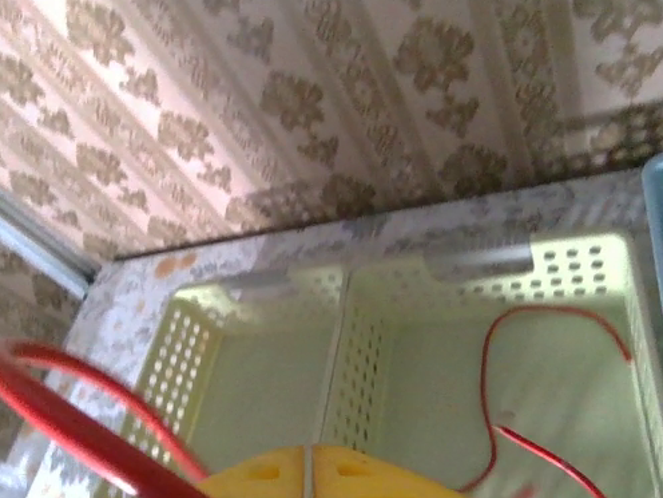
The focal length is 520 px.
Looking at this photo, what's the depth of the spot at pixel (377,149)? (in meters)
0.545m
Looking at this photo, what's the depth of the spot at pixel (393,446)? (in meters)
0.420m
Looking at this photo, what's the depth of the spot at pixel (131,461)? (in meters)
0.052m
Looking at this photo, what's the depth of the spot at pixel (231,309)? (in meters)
0.539m
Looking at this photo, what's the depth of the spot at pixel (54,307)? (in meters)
0.804m
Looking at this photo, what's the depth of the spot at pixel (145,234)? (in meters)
0.742m
